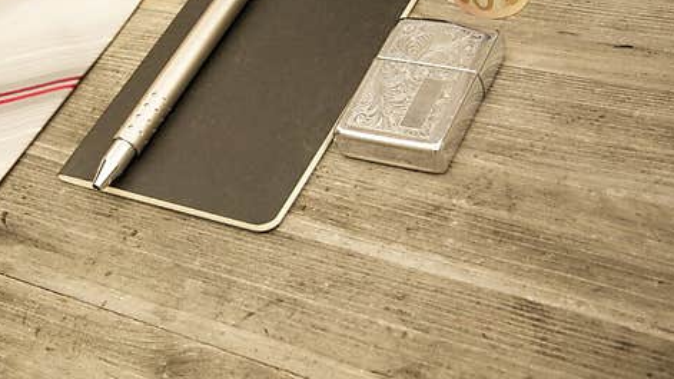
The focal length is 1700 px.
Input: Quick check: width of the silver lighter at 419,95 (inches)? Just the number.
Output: 1.3
